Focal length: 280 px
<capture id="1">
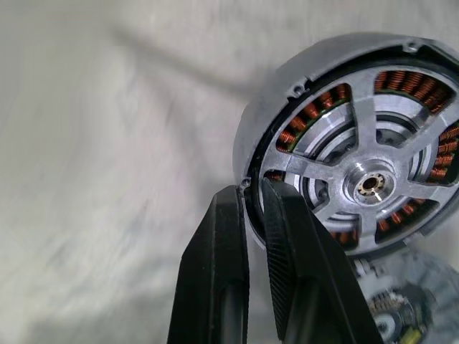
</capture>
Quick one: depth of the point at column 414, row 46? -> 0.088 meters
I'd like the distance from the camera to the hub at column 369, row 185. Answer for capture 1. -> 0.107 meters
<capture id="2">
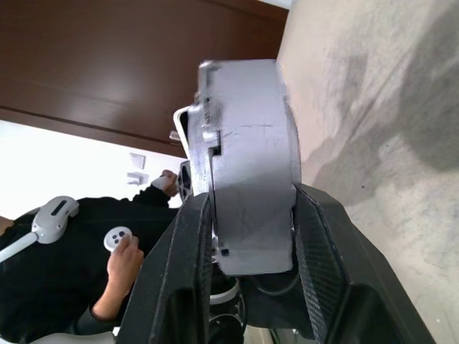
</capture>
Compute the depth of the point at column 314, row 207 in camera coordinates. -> 0.077 meters
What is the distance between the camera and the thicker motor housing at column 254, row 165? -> 0.092 meters
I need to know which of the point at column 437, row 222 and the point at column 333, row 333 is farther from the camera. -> The point at column 437, row 222
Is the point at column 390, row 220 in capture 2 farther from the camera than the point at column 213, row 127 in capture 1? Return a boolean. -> True
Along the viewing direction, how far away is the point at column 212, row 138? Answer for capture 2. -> 0.094 meters
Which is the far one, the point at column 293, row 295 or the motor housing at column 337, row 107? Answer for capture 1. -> The motor housing at column 337, row 107
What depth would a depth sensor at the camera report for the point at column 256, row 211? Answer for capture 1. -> 0.109 meters
